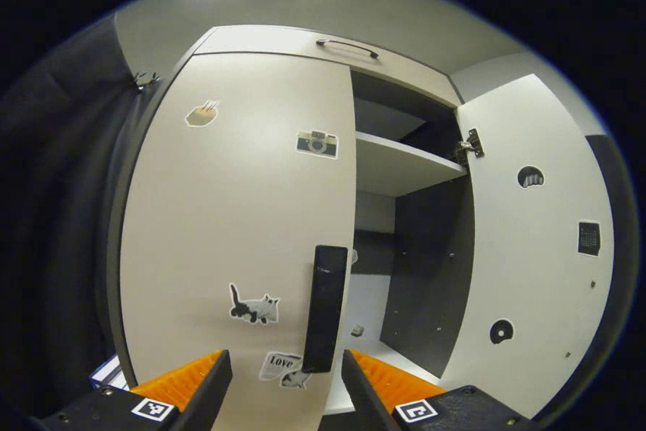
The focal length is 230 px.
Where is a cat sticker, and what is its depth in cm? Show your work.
Position in the image: (255, 311)
Opposite edges: (231, 300), (277, 313)
Span in pixels = √((277 - 231)² + (313 - 300)²) = 48 px
True span ≈ 4.9 cm
Depth = focal length · true span / span in pixels = 230 · 4.9 / 48 = 23.5 cm
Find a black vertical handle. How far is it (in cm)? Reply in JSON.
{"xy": [329, 267], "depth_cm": 19.6}
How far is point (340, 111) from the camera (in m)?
0.236
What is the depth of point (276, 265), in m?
0.226
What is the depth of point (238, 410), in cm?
22.6
